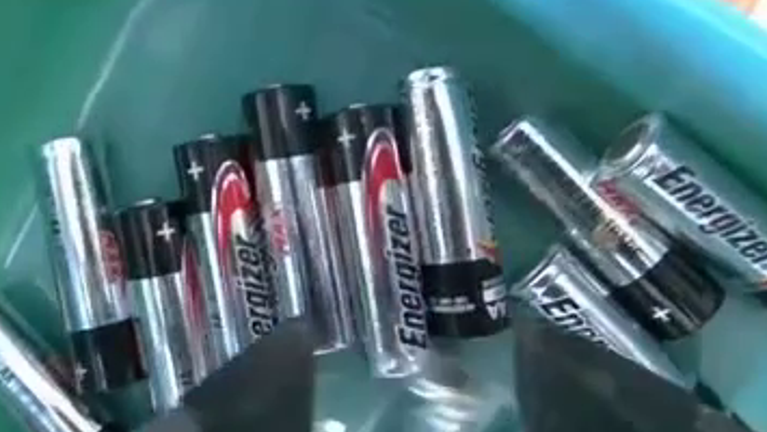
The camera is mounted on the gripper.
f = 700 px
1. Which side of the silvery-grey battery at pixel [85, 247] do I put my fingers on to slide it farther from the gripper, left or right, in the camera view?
right
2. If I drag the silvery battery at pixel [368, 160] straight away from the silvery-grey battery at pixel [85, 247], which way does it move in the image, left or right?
right
